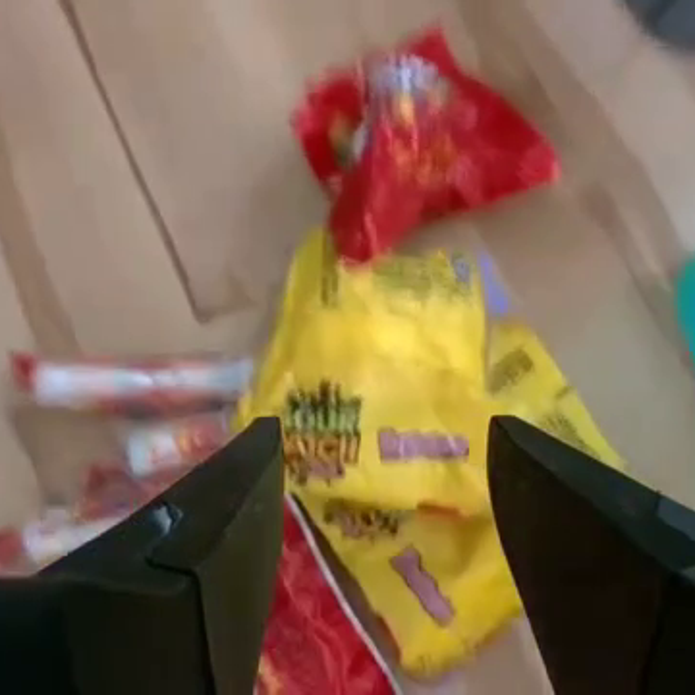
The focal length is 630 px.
For the red shiny candy packet at (419, 145), is its width over 0.12m? True or false?
False.

Along the viewing direction, how far away is the red shiny candy packet at (419, 145) in m?
0.176m.

